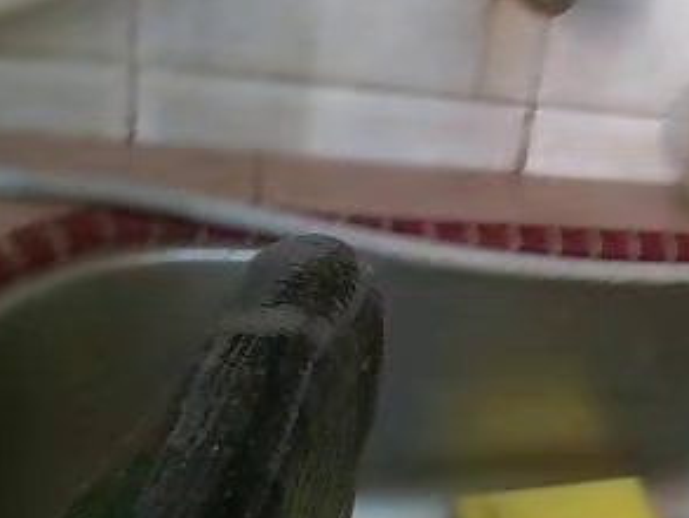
nearer of pixel (386, 213) and pixel (330, 453): pixel (330, 453)
depth at pixel (248, 97): 453 millimeters
measured depth of pixel (471, 114): 468 millimeters
